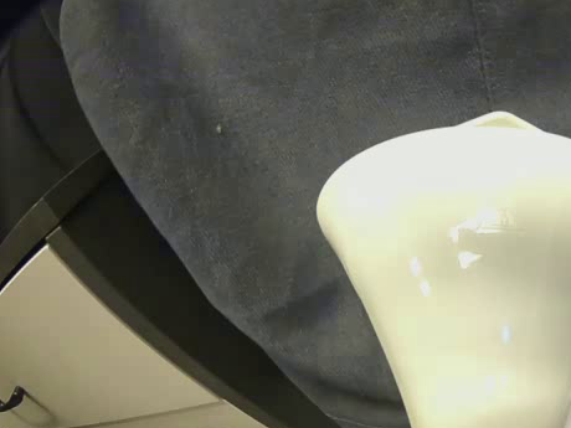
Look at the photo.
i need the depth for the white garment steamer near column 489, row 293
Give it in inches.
about 4in
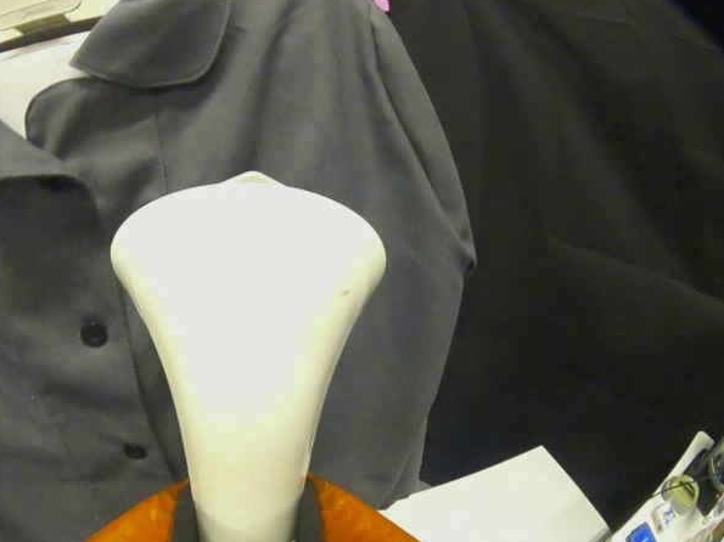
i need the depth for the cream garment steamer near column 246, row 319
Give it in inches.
about 4in
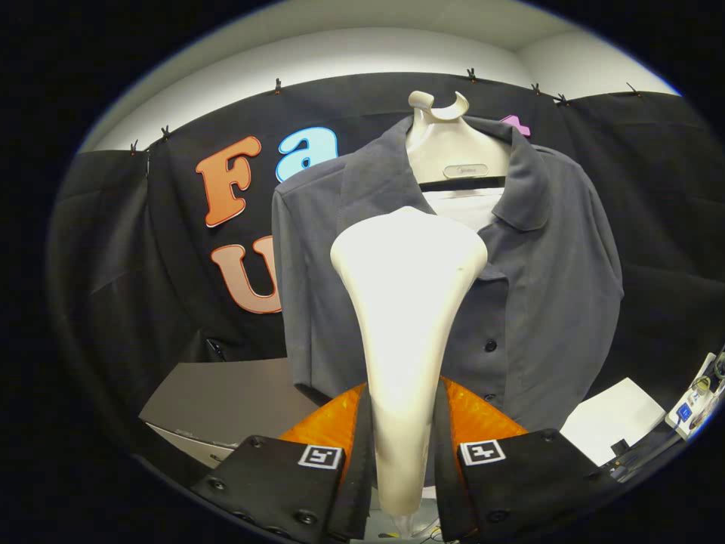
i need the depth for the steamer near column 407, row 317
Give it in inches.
about 5in
